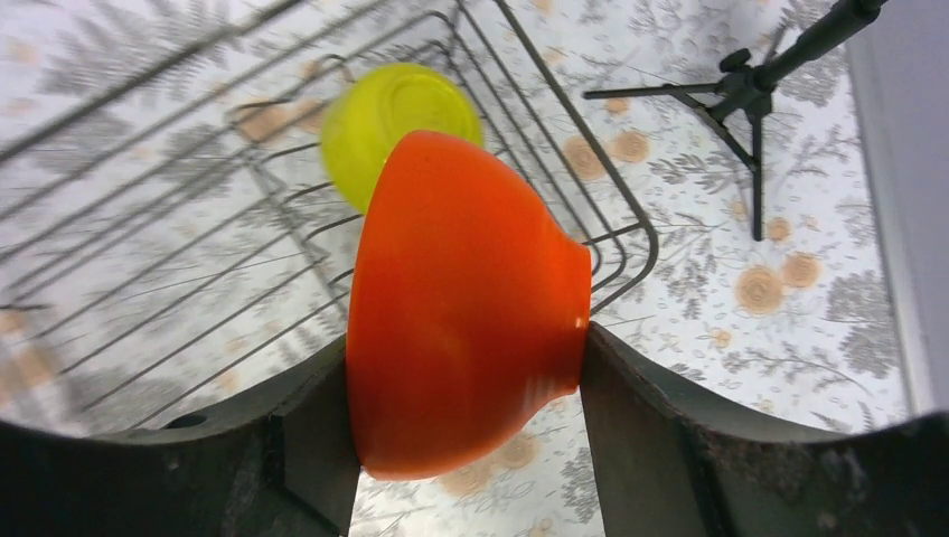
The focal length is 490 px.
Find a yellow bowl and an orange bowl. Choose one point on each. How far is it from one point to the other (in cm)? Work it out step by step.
Yellow bowl: at (403, 100), depth ≈ 29.0 cm
Orange bowl: at (469, 302), depth ≈ 11.2 cm
Gap in the image plane ≈ 11.9 cm
Depth gap = 29.0 - 11.2 = 17.8 cm
Straight-line distance = √(gap in the image plane² + depth gap²) = √(11.9² + 17.8²) = 21.4 cm
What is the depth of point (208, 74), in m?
0.383
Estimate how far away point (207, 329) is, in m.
0.369
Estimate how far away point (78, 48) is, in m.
0.378
